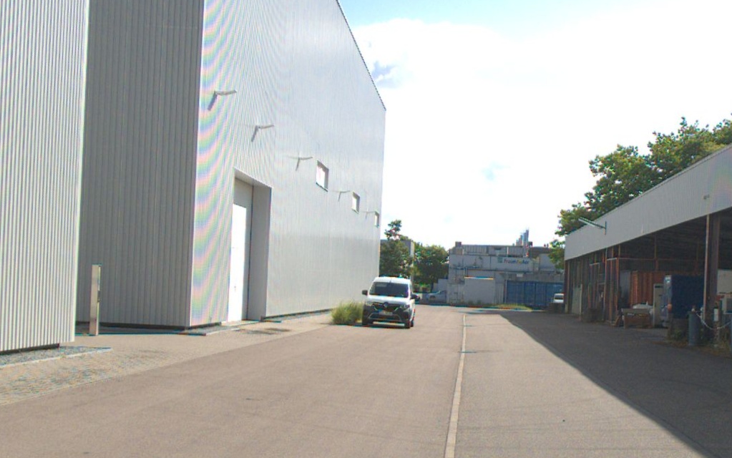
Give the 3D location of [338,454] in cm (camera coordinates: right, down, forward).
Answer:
(-25, 194, 1044)

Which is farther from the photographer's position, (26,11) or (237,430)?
(26,11)

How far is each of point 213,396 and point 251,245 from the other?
26.0 meters

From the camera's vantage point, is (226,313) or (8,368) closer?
(8,368)

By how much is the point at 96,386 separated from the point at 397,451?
196 inches

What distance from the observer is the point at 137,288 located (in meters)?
29.4

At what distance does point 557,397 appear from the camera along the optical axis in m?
16.6

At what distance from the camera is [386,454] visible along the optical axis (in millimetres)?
10669

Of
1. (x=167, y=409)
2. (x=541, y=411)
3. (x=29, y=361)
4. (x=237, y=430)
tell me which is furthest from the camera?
(x=29, y=361)

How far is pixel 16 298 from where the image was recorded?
59.3ft

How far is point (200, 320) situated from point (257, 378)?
13.3 metres

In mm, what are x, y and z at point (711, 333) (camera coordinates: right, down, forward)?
(10721, 3077, 35054)

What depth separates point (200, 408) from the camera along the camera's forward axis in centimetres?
1292

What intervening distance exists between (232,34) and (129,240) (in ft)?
22.0

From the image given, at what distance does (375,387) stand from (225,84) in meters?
16.5

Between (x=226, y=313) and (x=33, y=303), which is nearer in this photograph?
(x=33, y=303)

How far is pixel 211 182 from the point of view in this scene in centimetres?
3106

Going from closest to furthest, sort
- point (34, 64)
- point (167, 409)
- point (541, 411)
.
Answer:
point (167, 409) < point (541, 411) < point (34, 64)

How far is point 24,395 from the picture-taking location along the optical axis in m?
13.0

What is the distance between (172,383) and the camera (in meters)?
15.6

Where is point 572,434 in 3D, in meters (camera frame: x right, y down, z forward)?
(2.19, 2.08, 12.04)

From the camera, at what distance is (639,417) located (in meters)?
13.7

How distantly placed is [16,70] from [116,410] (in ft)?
24.3
